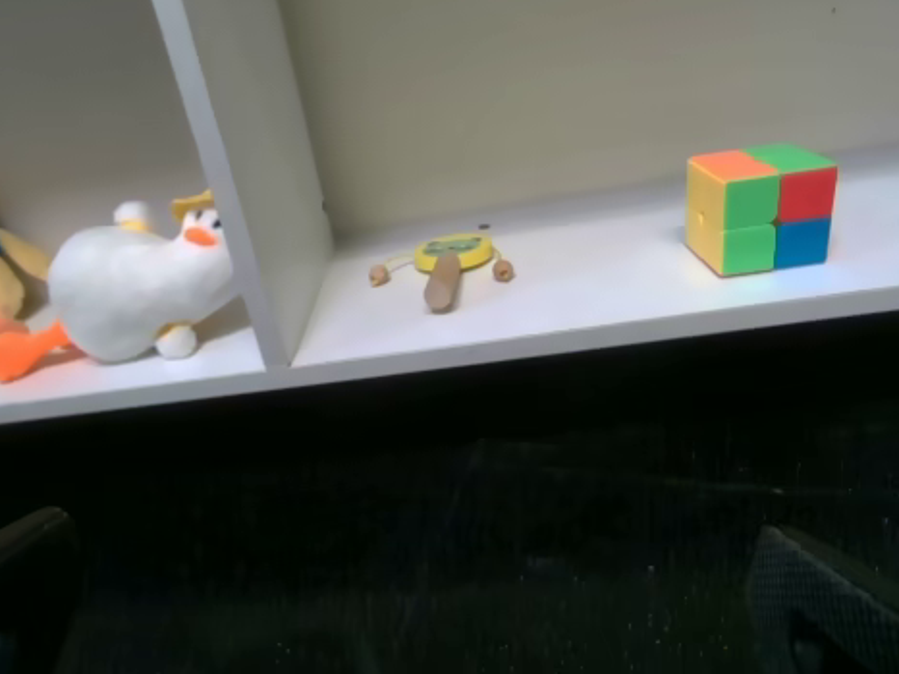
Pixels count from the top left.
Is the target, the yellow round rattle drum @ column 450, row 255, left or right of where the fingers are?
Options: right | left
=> right
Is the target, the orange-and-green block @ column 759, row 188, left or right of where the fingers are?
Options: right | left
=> right
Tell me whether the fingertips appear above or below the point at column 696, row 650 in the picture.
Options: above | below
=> above
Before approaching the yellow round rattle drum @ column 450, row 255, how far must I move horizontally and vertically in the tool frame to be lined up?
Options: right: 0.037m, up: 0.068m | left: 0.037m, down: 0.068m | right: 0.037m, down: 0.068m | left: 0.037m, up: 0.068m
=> right: 0.037m, down: 0.068m
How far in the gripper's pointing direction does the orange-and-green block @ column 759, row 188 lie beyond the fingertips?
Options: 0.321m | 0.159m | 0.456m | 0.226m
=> 0.226m
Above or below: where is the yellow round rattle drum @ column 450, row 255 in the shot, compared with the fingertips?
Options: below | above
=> above
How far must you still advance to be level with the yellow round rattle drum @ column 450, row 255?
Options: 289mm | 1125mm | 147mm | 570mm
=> 289mm
